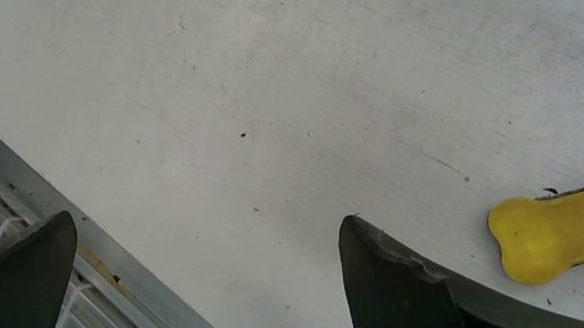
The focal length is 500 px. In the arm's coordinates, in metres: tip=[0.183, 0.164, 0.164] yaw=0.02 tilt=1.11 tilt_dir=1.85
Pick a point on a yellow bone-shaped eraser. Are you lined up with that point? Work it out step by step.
Yellow bone-shaped eraser: pixel (548, 236)
Going straight down, the gripper lands at: (338, 237)
Offset right in the image ≈ 0.101 m
Offset up in the image ≈ 0.000 m
Image right, in the arm's axes = (cos(yaw), sin(yaw)) = (cos(0.02), sin(0.02)) = (1.000, 0.020)
Image up, in the arm's axes = (-sin(yaw), cos(yaw)) = (-0.020, 1.000)
Move = offset right · image right + offset up · image up = 0.101 · (1.000, 0.020) + 0.000 · (-0.020, 1.000) = (0.101, 0.002) m
New position = tip + move = (0.183, 0.164) + (0.101, 0.002) = (0.284, 0.166) m
Length of the move = √(0.101² + 0.002²) = 0.101 m
Lined up (within 0.02 m)? 0.101 ≥ 0.02, so no
